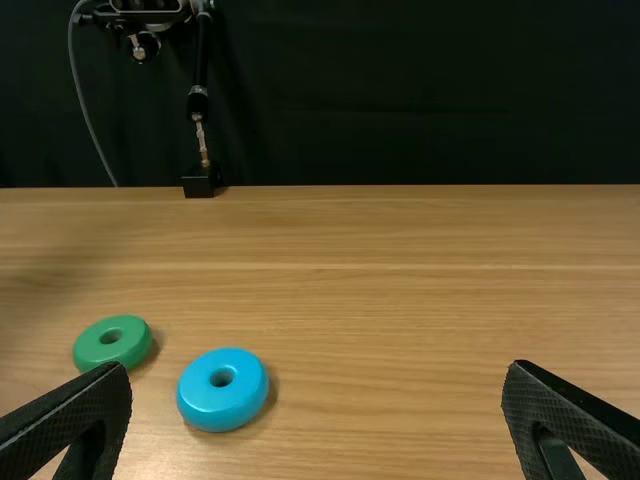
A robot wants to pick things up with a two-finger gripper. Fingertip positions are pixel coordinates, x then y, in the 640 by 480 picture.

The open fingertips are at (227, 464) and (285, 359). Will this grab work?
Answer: No

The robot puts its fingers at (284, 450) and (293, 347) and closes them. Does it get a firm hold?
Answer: No

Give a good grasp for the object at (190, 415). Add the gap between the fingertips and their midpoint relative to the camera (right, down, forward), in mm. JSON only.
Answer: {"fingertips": [[163, 415], [282, 377]], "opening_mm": 84, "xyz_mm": [-63, 109, 275]}

